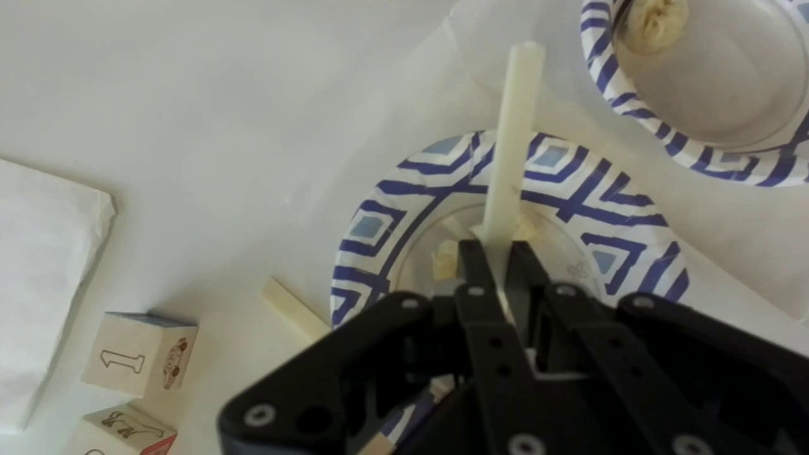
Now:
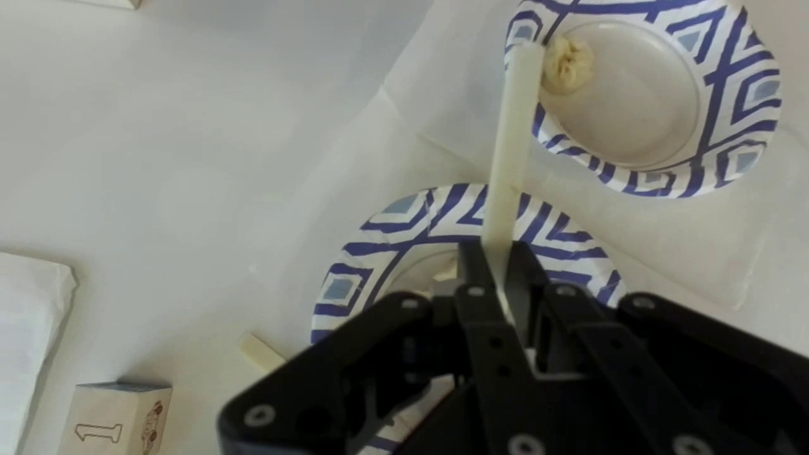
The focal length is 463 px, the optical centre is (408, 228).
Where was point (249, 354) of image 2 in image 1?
[271, 300]
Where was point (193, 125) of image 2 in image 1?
[239, 60]
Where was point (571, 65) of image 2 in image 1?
[660, 19]
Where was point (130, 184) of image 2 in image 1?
[172, 116]
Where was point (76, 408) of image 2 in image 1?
[103, 335]
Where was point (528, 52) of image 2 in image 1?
moved
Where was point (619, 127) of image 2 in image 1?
[704, 99]
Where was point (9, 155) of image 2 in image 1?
[60, 77]
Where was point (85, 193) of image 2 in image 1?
[128, 122]
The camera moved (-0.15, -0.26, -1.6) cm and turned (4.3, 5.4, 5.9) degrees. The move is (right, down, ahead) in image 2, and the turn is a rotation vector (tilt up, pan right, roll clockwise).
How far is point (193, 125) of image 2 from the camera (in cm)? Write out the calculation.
Same point in image 1: (239, 60)
Lens distortion: small
Without the rotation = (239, 60) rotated by (-4.3, -5.4, -5.9) degrees = (177, 113)
Parallax in x = 177 - 193 = -16 px
Pixels from centre = 177 - 408 = -231 px
Depth = (focal length * move right - pixels from centre * move ahead) / parallax = (463 * (-0.15) - (-231) * (-1.6)) / (-16) = (-69.45 - 369.6) / (-16) = -439.05 / (-16) = 27.4 cm
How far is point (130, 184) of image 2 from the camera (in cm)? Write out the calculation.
Same point in image 1: (172, 116)
Lens distortion: small
Without the rotation = (172, 116) rotated by (-4.3, -5.4, -5.9) degrees = (109, 175)
Parallax in x = 109 - 130 = -21 px
Pixels from centre = 109 - 408 = -299 px
Depth = (focal length * move right - pixels from centre * move ahead) / parallax = (463 * (-0.15) - (-299) * (-1.6)) / (-21) = (-69.45 - 478.4) / (-21) = -547.85 / (-21) = 26.1 cm
